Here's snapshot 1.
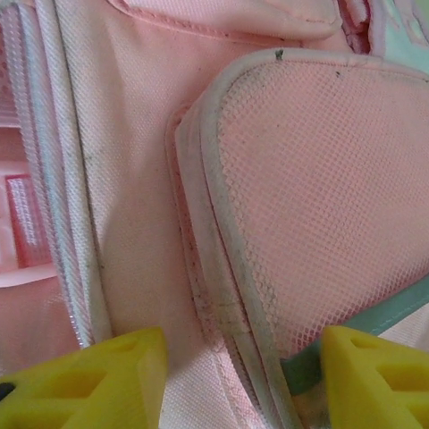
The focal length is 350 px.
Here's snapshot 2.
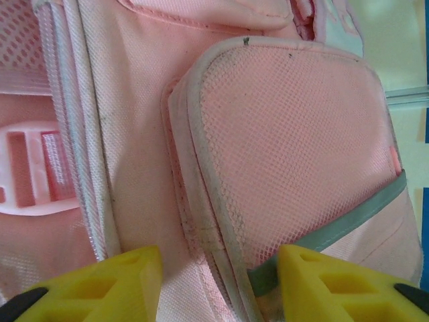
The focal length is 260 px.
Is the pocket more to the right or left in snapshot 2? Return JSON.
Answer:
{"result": "right"}
